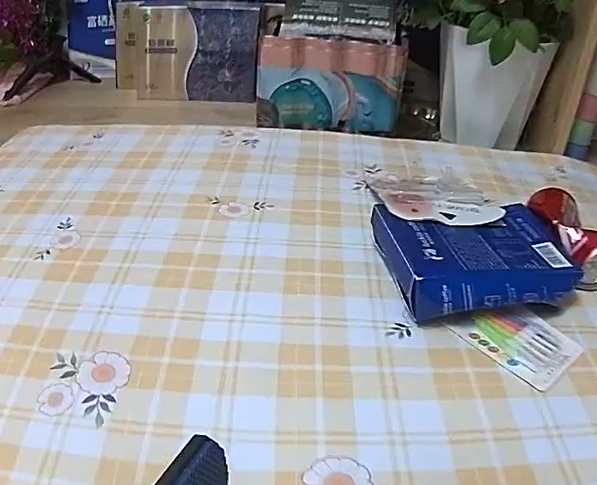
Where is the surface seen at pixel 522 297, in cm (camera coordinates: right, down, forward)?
(16.5, 4.0, 36.5)

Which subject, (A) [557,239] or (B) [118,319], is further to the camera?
(A) [557,239]

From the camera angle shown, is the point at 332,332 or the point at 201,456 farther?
the point at 332,332

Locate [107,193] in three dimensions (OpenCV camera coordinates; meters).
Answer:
(-0.205, -0.053, 0.535)

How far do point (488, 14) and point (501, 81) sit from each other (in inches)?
4.56

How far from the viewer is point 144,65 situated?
85.1 cm

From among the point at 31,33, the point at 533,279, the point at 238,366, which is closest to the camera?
the point at 238,366

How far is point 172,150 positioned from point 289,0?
1.142 feet

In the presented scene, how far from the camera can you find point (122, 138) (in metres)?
0.66

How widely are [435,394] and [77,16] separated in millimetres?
954

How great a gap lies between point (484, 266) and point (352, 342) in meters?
0.12

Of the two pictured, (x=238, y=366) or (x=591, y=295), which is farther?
(x=591, y=295)

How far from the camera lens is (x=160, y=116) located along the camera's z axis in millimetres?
806

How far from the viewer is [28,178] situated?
56.3cm

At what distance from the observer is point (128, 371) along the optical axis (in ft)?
1.10

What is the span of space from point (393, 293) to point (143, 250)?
218mm

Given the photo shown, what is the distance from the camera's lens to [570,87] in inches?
25.47

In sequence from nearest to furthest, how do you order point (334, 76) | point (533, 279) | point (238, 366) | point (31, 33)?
point (238, 366)
point (533, 279)
point (334, 76)
point (31, 33)

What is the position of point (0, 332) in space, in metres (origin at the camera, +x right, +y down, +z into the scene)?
(-0.234, 0.061, 0.357)

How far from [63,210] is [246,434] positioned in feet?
1.08

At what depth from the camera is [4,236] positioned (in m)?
0.46

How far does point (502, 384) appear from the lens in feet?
1.09

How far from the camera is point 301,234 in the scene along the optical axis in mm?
482
